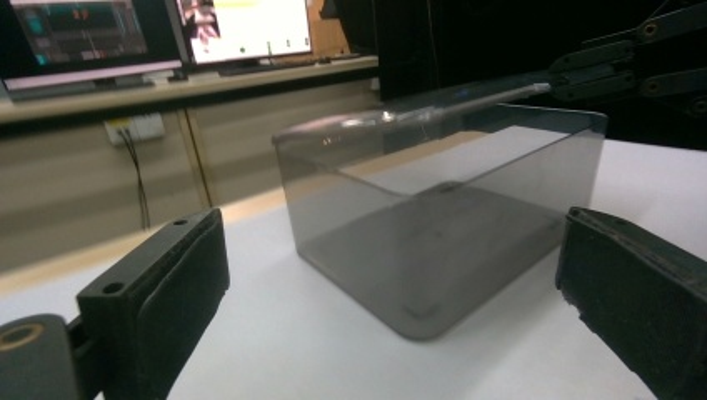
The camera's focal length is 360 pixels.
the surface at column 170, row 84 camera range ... 139.7 centimetres
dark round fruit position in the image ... No dark round fruit in this image
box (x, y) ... column 442, row 225
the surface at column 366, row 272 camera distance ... 23.5 centimetres
